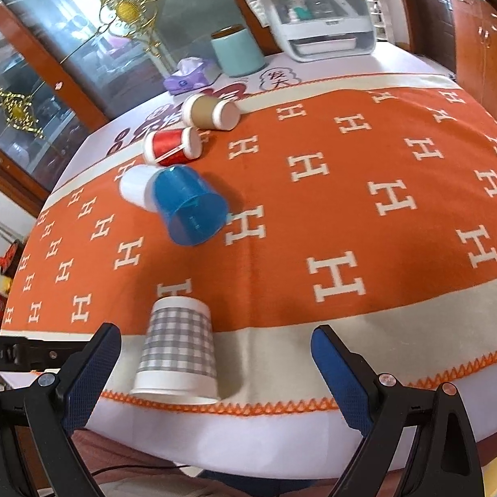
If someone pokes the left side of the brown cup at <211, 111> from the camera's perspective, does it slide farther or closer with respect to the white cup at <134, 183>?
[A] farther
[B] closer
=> [A]
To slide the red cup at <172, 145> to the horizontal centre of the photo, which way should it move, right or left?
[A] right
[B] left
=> [A]
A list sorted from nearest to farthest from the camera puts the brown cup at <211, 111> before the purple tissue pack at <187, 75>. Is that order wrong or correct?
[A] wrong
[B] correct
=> [B]
